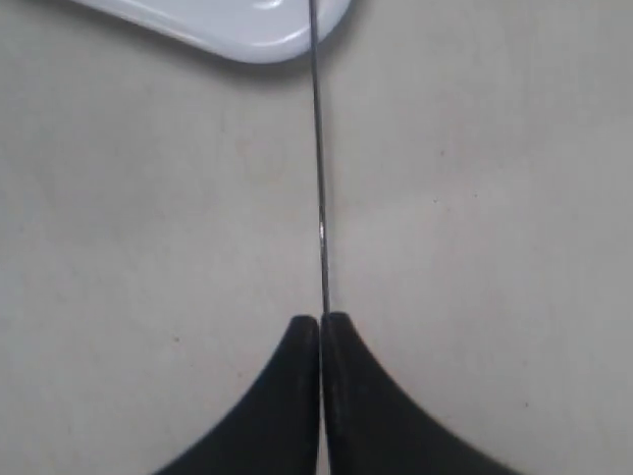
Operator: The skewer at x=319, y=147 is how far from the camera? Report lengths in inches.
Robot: 7.0 in
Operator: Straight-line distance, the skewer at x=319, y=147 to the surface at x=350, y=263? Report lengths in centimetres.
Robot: 4.7 cm
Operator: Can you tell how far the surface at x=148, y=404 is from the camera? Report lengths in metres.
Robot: 0.207 m
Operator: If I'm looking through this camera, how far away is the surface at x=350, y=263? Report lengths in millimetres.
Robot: 195 mm
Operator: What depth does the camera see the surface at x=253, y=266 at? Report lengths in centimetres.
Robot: 19.2 cm
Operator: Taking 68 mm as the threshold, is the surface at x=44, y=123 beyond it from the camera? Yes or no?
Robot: Yes
